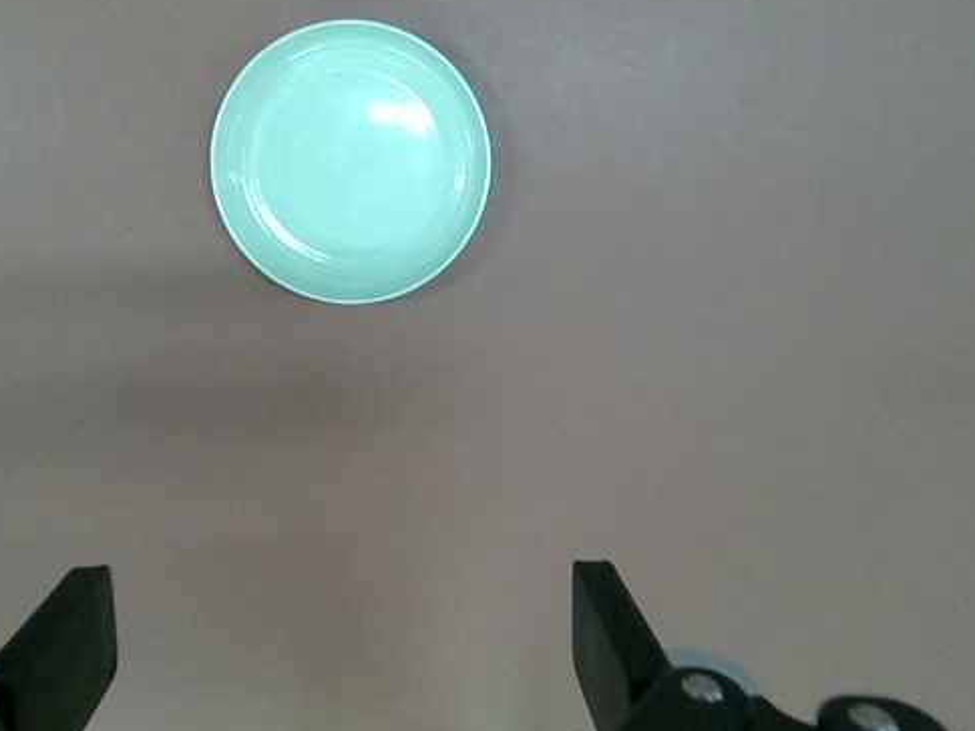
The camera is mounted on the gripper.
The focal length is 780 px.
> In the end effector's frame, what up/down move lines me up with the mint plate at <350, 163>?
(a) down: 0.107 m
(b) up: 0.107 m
b
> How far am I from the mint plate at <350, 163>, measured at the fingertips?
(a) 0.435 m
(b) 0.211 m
a
